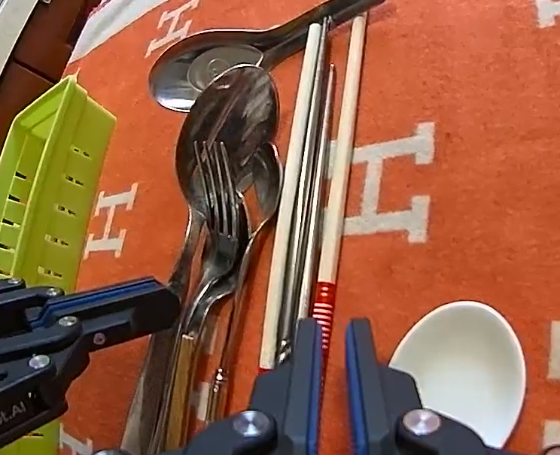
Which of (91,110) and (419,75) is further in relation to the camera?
(91,110)

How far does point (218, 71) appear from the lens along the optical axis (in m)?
0.220

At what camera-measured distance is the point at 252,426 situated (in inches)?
3.09

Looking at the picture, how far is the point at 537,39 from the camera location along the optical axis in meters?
0.136

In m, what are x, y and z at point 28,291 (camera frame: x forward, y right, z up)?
(0.170, -0.105, -0.027)

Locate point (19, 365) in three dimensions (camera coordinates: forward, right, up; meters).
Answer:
(0.122, -0.082, -0.043)

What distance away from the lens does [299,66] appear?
0.206 meters

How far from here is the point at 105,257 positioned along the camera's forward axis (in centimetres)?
26.0

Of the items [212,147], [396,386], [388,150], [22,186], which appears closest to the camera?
[396,386]

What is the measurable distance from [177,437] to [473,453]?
0.145 meters

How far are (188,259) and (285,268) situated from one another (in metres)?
0.057

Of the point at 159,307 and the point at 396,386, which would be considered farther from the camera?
the point at 159,307

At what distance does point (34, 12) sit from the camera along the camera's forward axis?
46.3 cm

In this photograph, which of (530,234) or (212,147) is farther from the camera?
(212,147)

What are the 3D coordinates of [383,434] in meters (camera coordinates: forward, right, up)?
(0.078, 0.018, -0.039)

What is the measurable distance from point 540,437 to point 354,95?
14.0cm

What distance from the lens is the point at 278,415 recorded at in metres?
0.084

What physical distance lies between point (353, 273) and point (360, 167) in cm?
4.0

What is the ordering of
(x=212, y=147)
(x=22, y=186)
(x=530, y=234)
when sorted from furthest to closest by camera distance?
(x=22, y=186) > (x=212, y=147) > (x=530, y=234)

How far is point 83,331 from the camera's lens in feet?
0.504

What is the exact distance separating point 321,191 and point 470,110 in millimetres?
63

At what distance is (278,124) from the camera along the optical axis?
19.7 cm

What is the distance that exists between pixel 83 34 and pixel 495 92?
1.457 feet
